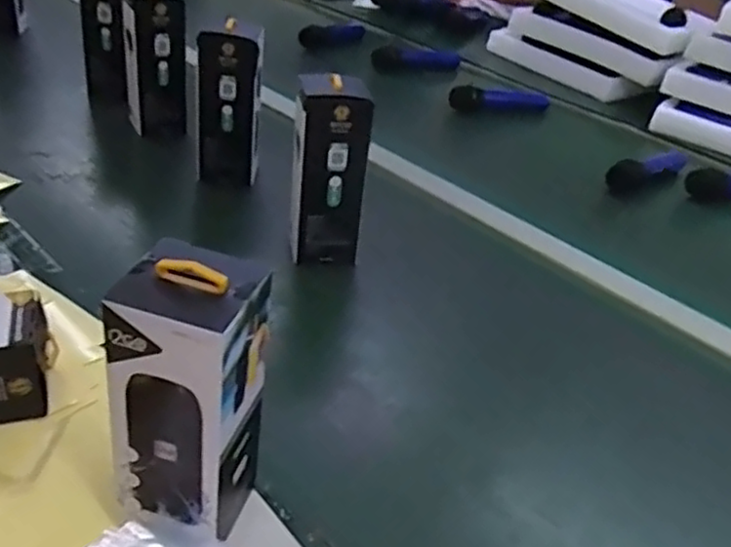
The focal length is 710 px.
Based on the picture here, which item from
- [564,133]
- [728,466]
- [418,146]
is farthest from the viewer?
[418,146]

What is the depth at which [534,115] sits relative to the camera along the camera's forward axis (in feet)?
4.574

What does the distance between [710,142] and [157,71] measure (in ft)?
3.255

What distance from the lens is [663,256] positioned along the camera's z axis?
1229 mm

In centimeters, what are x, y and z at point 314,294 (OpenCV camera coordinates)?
(-6.2, 2.6, 86.9)

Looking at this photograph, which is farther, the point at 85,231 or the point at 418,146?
the point at 418,146

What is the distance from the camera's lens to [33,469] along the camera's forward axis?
51.8 centimetres

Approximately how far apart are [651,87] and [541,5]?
0.392 metres

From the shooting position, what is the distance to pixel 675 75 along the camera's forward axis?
1.381 meters

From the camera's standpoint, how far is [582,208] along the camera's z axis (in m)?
1.412

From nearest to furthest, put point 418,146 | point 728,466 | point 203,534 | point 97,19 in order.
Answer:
point 203,534
point 728,466
point 97,19
point 418,146

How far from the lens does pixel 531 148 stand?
1420 mm

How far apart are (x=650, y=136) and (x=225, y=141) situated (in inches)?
32.57

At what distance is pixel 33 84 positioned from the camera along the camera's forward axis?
1311mm

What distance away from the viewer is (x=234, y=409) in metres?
0.438

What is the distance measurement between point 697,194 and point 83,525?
105.5 centimetres

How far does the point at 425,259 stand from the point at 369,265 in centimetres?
7.8

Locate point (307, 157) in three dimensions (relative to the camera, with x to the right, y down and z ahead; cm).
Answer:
(-6.3, -12.8, 78.2)

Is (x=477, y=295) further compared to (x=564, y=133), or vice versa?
(x=564, y=133)

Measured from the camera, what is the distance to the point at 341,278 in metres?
0.863

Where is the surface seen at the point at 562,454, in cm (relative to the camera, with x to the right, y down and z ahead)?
(26.8, 24.6, 96.3)

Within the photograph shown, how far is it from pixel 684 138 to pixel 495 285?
67.9 cm
